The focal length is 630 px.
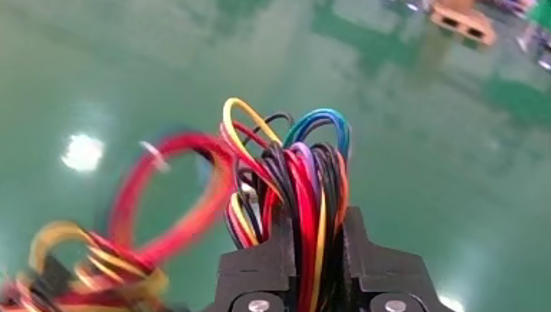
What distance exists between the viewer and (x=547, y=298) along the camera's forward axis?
244.2 cm

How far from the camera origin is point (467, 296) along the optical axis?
2.267 metres

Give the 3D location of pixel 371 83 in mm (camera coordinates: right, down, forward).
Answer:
(570, -422, 3778)

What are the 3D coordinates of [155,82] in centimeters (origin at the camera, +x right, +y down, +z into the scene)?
(-52.5, -31.6, 277.2)

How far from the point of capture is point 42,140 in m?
2.125

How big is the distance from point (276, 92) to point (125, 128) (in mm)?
990

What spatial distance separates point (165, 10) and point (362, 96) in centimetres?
119.9

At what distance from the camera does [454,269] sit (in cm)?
240.7

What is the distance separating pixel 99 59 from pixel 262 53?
40.81 inches

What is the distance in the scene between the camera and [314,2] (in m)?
4.946

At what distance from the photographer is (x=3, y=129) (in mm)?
2114

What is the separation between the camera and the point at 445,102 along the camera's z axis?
3998 millimetres

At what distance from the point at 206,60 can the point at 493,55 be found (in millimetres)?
3440

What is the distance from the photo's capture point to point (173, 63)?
298.6cm

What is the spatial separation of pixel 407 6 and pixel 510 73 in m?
1.230

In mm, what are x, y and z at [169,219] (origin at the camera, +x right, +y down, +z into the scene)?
(-339, 206, 1992)

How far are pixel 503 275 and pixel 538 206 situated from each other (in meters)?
0.779

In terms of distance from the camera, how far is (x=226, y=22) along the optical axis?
12.291ft
